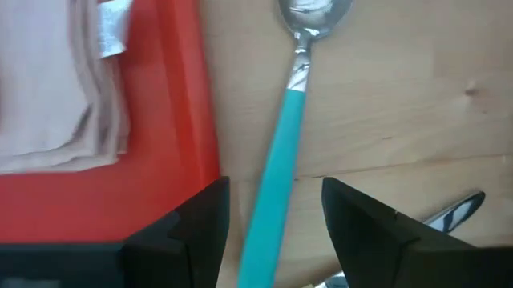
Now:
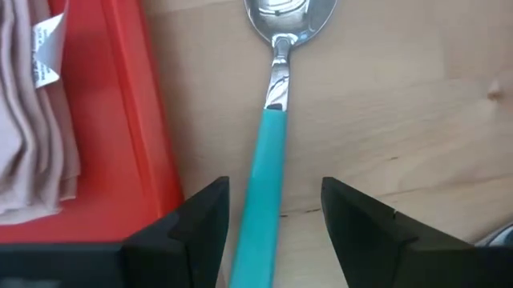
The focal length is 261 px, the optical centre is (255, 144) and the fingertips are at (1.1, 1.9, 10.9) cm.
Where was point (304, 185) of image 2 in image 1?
[315, 154]
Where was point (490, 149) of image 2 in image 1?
[464, 135]
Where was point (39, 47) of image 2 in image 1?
[106, 24]
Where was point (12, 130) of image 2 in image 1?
[80, 93]
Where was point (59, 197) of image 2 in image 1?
[117, 150]
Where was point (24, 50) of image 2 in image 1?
[92, 25]
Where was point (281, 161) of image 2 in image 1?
[297, 139]
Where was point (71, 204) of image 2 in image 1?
[124, 157]
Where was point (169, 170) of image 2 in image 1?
[211, 139]
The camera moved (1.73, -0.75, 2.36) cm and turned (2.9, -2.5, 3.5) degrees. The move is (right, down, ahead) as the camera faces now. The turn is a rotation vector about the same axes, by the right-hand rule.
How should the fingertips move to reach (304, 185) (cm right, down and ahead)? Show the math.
Match in image 1: (315, 154)
Lens distortion: small
Without the rotation = (315, 154) rotated by (-2.9, 2.5, -3.5) degrees = (328, 163)
Disparity in x = 328 - 304 = 24 px
Pixels from centre = 328 - 255 = 73 px
Depth = (focal length * move right - pixels from centre * move ahead) / disparity = (261 * 1.73 - 73 * 2.36) / 24 = (451.53 - 172.28) / 24 = 279.25 / 24 = 11.6 cm
Right of the camera = (x - centre x) * depth / focal length = (304 - 255) * 11.6 / 261 = 2.2 cm
Down from the camera = (y - centre y) * depth / focal length = (185 - 144) * 11.6 / 261 = 1.8 cm
Offset = (right, down, depth) - fingertips = (2.2, 1.8, 11.6) - (1.1, 1.9, 10.9) = (1.1, -0.1, 0.7) cm
Between the fingers? maybe
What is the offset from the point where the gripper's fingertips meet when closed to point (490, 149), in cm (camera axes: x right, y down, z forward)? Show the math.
Match in image 1: (464, 135)
Lens distortion: small, but the parallax is too slight for a reliable depth
Estimated depth: about 11.4 cm
Right of the camera = (x - centre x) * depth / focal length = (490 - 255) * 11.4 / 261 = 10.3 cm
Down from the camera = (y - centre y) * depth / focal length = (149 - 144) * 11.4 / 261 = 0.2 cm
Offset = (right, down, depth) - fingertips = (10.3, 0.2, 11.4) - (1.1, 1.9, 10.9) = (9.2, -1.7, 0.5) cm
Between the fingers? no
